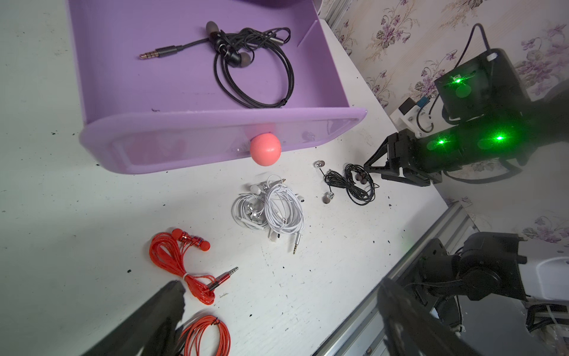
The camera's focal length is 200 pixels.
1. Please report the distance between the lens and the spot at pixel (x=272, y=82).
21.0 centimeters.
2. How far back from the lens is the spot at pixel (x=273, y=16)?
23.1 centimeters.
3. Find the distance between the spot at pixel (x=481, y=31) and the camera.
47.8 centimeters.
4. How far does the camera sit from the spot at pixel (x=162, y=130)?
9.4 centimeters.
